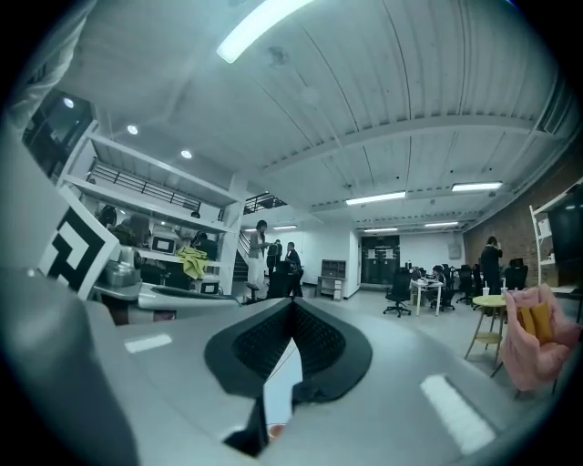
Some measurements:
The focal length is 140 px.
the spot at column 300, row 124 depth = 1.54 metres
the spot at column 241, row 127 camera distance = 1.62 metres
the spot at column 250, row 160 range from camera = 2.32 metres
